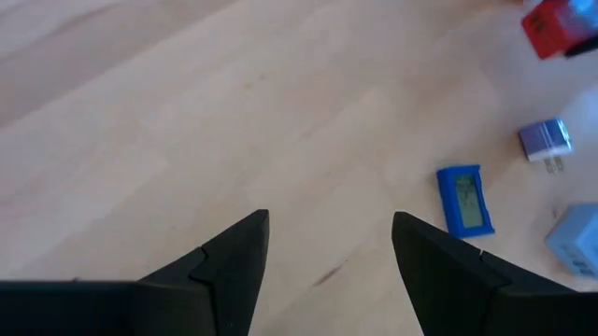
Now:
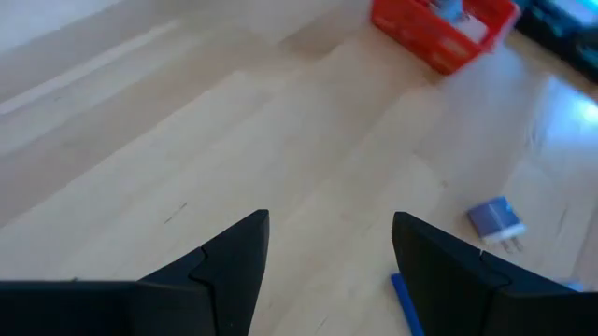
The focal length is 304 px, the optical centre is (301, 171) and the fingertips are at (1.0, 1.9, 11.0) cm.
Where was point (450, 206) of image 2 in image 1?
[502, 125]
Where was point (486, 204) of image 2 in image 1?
[537, 125]
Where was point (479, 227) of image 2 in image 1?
[527, 146]
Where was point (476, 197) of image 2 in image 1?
[529, 119]
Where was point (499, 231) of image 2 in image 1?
[545, 150]
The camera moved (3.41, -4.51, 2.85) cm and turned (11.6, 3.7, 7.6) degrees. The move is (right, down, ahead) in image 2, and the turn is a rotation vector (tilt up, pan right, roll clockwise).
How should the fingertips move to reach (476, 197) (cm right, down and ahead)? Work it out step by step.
In image 1: (529, 119)
Lens distortion: small
Corrected for the turn = (529, 119) rotated by (-11.6, -3.7, -7.6) degrees = (491, 155)
Parallax in y = 155 - 197 = -42 px
Pixels from centre = 155 - 171 = -16 px
Depth = (focal length * move down - pixels from centre * move ahead) / parallax = (304 * (-4.51) - (-16) * 2.85) / (-42) = (-1371.04 - (-45.6)) / (-42) = -1325.44 / (-42) = 31.6 cm
Right of the camera ~ 18.4 cm
Down from the camera ~ 2.7 cm
Offset = (right, down, depth) - fingertips = (18.4, 2.7, 31.6) - (1.0, 1.9, 11.0) = (17.4, 0.8, 20.6) cm
Is that point where the fingertips would close? no
